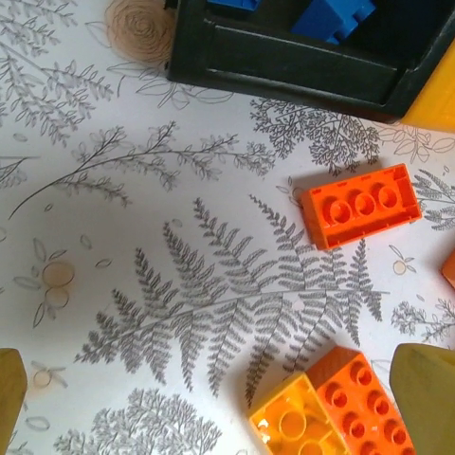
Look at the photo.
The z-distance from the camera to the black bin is 0.16 meters.
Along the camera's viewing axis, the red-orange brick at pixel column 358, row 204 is 0.20 meters out.
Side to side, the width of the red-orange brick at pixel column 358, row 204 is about 0.03 meters.
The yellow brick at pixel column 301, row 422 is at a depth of 0.16 meters.
